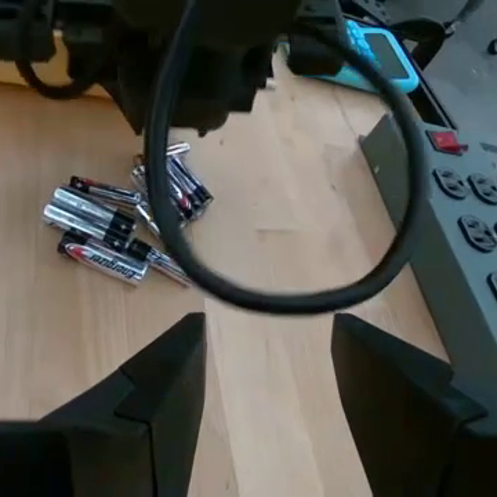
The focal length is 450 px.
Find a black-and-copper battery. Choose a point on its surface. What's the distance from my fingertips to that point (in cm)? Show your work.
Where the fingertips would meet: at (269, 326), depth ~ 10.9 cm
Black-and-copper battery: at (116, 221), depth ~ 25.9 cm
Forward = object depth - fingertip depth = 25.9 - 10.9 = 15.0 cm
Right of the fingertips ~ -7.4 cm
Down from the fingertips ~ -3.5 cm
Straight-line distance = sqrt(forward**2 + right**2 + down**2) = sqrt(15.0**2 + (-7.4)**2 + (-3.5)**2) = 17.1 cm
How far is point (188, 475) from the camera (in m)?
0.086
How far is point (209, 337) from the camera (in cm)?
25.3
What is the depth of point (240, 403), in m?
0.237
